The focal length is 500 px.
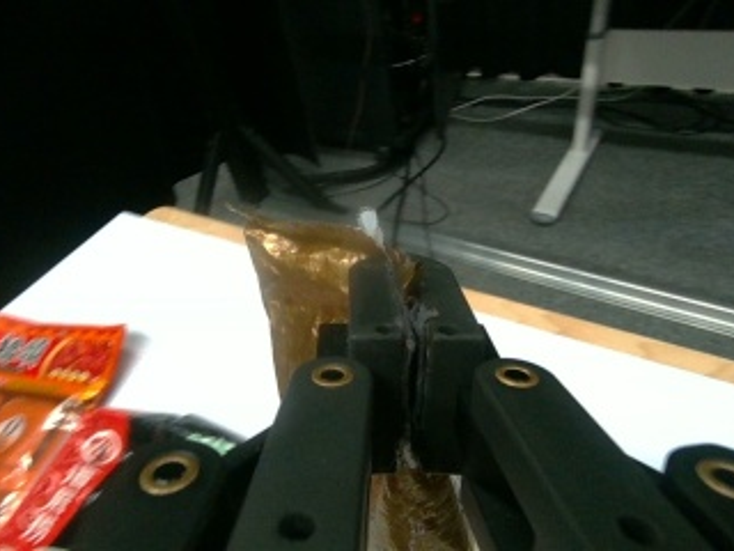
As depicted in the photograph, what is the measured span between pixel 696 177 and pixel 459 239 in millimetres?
717

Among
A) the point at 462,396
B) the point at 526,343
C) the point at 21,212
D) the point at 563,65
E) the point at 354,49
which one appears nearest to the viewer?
the point at 462,396

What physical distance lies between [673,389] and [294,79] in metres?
1.287

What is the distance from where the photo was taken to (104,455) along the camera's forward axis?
390 millimetres

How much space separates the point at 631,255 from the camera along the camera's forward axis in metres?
1.318

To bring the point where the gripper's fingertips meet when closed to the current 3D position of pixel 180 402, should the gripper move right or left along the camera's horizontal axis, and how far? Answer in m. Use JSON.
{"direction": "left", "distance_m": 0.170}

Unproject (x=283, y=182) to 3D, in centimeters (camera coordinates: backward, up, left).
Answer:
(-176.4, 33.0, 30.0)

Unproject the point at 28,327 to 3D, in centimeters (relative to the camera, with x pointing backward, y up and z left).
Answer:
(-51.9, -5.6, 36.5)

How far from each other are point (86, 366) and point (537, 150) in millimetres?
1598

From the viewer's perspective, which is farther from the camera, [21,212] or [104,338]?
[21,212]

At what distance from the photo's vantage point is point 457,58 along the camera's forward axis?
83.56 inches

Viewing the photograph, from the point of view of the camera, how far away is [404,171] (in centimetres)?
177.0

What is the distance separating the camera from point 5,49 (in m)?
1.039

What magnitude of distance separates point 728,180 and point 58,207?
183.0 cm

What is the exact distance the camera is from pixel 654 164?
1566 millimetres

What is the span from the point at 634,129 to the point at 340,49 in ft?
3.375

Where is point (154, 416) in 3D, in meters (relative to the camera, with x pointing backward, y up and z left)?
(-0.399, -0.115, 0.174)

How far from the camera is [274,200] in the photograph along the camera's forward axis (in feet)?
5.764

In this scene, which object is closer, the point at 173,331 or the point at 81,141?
the point at 173,331

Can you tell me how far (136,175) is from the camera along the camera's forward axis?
4.689 ft

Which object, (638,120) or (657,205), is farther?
(638,120)

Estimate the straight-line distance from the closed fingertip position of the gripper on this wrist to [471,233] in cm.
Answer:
140.5

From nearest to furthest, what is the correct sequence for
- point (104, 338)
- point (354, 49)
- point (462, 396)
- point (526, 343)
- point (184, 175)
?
point (462, 396) < point (526, 343) < point (104, 338) < point (354, 49) < point (184, 175)

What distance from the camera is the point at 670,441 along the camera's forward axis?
1.146 ft

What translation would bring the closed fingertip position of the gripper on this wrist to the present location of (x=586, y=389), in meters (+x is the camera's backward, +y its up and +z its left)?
(-0.274, -0.080, -0.163)

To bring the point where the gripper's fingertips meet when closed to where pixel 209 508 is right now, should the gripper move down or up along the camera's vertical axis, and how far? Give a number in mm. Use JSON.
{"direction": "down", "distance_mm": 18}

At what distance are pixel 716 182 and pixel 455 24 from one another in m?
1.136
